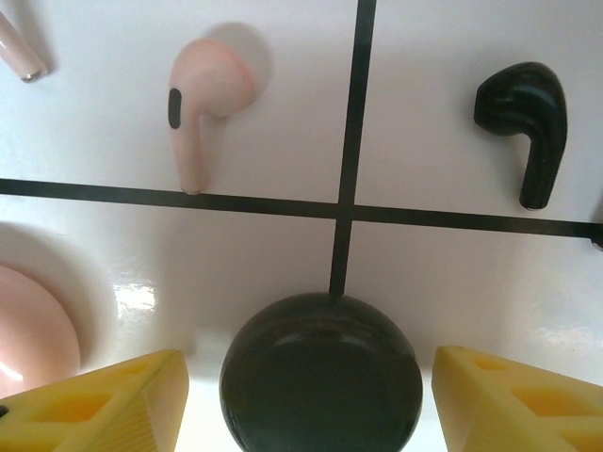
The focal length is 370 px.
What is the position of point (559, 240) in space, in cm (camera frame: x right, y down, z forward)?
(6.5, 0.3, 9.3)

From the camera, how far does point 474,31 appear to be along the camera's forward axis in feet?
0.265

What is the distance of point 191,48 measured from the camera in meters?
0.075

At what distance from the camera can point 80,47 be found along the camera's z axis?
0.082 metres

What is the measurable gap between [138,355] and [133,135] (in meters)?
0.060

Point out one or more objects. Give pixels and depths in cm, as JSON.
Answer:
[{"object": "round black charging case", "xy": [320, 372], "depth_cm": 7.9}, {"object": "pink case", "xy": [28, 330], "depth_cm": 8.6}, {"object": "pale pink earbud", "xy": [203, 104], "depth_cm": 7.7}, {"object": "black earbud", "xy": [528, 118], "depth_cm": 7.6}]

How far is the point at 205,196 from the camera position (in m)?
0.091

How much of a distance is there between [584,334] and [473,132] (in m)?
0.065

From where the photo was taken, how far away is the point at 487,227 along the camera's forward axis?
9.3 centimetres

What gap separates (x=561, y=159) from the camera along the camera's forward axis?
80 mm

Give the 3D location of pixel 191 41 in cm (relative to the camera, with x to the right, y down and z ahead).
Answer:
(-2.4, -4.2, 8.2)

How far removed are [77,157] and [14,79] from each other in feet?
0.070

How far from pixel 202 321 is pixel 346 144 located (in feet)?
0.196

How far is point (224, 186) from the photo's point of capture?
9.1 centimetres

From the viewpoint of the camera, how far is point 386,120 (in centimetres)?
8.6
